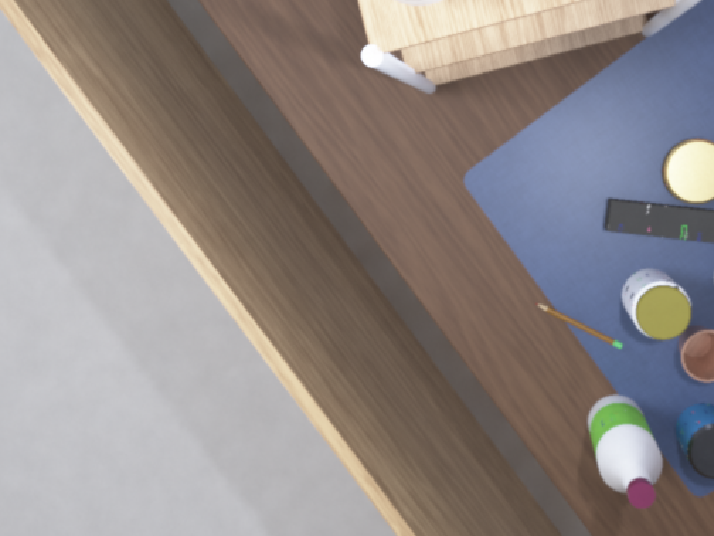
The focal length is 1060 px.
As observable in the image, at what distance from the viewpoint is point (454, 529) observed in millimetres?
1543

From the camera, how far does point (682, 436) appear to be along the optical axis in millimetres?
1366

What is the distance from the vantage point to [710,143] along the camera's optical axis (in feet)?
4.391

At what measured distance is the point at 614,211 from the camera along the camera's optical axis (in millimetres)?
1352

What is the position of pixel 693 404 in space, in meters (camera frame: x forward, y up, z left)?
(1.413, -0.186, -0.457)

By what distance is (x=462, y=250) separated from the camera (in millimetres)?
1439

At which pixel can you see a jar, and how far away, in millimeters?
(656, 304), 1260 millimeters

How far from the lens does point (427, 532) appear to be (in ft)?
4.678

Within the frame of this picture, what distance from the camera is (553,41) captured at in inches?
54.12

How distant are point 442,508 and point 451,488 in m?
0.114

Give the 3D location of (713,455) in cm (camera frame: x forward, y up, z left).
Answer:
(131.3, -23.8, -45.0)

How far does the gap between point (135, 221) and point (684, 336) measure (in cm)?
126.4

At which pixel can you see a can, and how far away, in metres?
[696, 170], 1.345 metres

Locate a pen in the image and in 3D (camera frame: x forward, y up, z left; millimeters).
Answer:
[581, 326], at (1418, -79, -303)

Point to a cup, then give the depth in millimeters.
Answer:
[706,353], 1402 millimeters

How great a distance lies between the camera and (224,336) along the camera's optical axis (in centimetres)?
224.3
